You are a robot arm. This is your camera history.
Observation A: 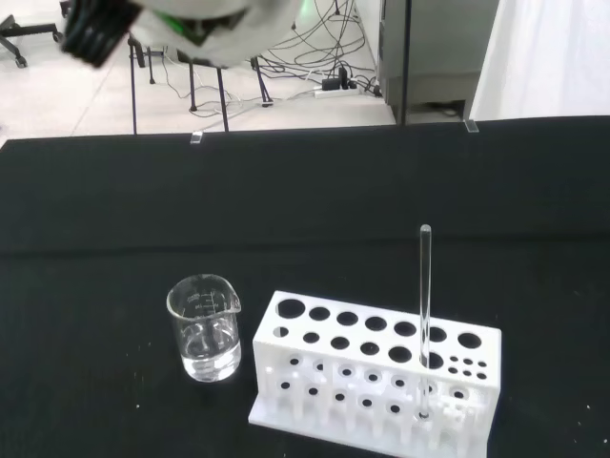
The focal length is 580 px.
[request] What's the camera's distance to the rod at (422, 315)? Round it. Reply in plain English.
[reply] Close to 0.49 meters.
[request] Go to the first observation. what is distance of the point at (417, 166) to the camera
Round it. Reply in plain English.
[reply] The depth is 0.96 meters.
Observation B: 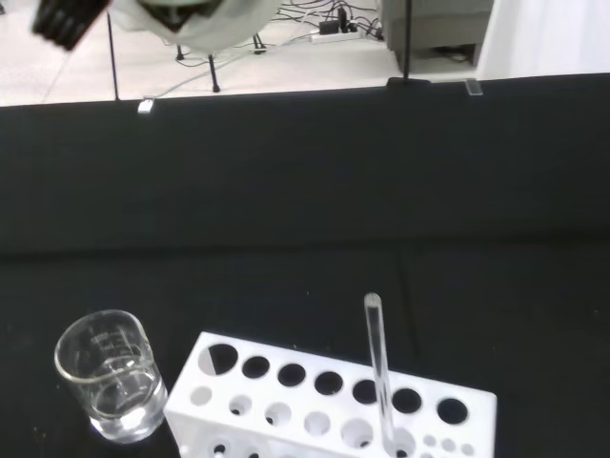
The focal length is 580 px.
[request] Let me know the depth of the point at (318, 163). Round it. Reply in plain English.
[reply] 0.77 meters, roughly.
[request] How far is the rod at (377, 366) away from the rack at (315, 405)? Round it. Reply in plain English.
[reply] 0.12 meters
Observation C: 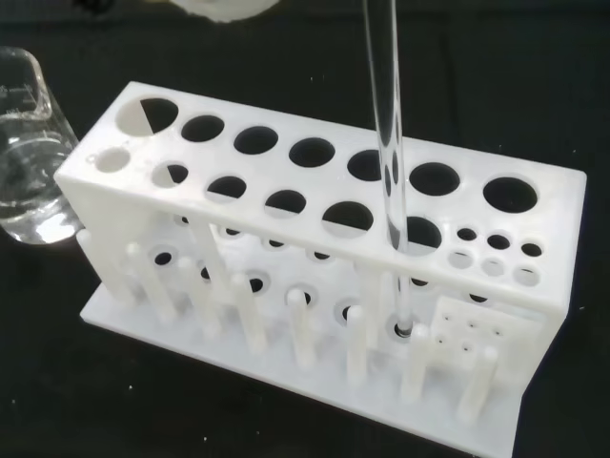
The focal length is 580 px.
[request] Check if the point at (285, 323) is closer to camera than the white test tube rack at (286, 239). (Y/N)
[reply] N
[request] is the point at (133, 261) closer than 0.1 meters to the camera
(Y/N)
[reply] N
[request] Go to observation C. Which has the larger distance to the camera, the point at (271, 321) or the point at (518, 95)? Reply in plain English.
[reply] The point at (518, 95) is the farther one.
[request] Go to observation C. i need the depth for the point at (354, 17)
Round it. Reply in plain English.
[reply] I'd say 0.48 meters.
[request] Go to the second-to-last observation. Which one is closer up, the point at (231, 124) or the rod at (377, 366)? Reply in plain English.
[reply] Should be the rod at (377, 366).
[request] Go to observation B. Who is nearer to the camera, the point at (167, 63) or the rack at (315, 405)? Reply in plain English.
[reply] Closer: the rack at (315, 405)
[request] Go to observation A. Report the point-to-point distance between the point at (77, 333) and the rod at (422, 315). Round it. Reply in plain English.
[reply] ~0.42 meters
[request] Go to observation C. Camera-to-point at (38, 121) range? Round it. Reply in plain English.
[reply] 0.30 meters.
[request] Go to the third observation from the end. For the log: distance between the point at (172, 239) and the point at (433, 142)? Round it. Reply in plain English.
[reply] roughly 0.49 meters
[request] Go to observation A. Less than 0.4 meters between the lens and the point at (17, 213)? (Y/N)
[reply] N
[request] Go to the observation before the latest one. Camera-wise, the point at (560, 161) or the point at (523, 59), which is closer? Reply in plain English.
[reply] I'd say the point at (560, 161).
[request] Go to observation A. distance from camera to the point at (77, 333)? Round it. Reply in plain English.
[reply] Roughly 0.69 meters from the viewpoint.
